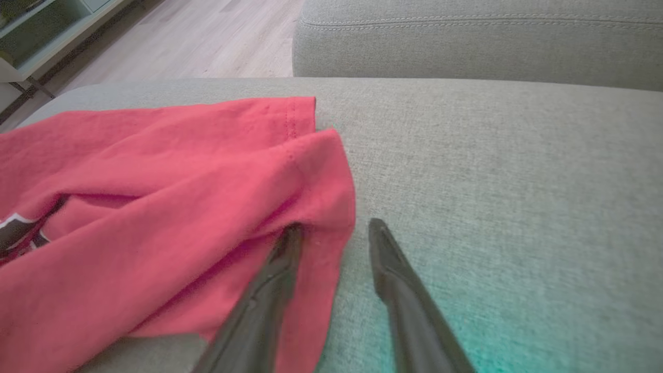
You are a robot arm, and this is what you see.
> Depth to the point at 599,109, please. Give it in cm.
~13.9 cm
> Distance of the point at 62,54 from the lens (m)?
~1.451 m
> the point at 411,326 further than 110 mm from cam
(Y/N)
N
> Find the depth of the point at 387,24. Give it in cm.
~31.1 cm
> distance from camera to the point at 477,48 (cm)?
~28.1 cm
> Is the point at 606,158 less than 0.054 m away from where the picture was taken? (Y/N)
N
